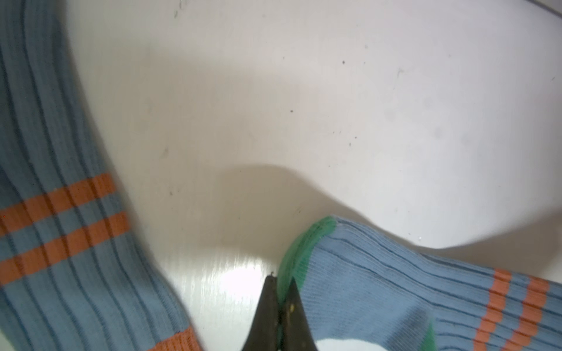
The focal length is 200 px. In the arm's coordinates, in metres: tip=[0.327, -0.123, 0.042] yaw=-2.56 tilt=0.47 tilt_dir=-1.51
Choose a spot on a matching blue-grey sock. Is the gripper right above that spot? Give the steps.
Matching blue-grey sock: pixel (60, 182)
Going straight down, the gripper lands at: (268, 256)
Offset right in the picture ≈ -0.102 m
Offset up in the picture ≈ 0.048 m
Picture right, in the arm's axes = (cos(yaw), sin(yaw)) = (cos(-2.56), sin(-2.56)) = (-0.836, -0.549)
Picture up, in the arm's axes = (-sin(yaw), cos(yaw)) = (0.549, -0.836)
Move = offset right · picture right + offset up · picture up = -0.102 · (-0.836, -0.549) + 0.048 · (0.549, -0.836) = (0.112, 0.016) m
Goal = tip + move = (0.327, -0.123) + (0.112, 0.016) = (0.439, -0.107) m
Length of the move = √(0.112² + 0.016²) = 0.113 m
Lined up (within 0.02 m)? 0.113 ≥ 0.02, so no
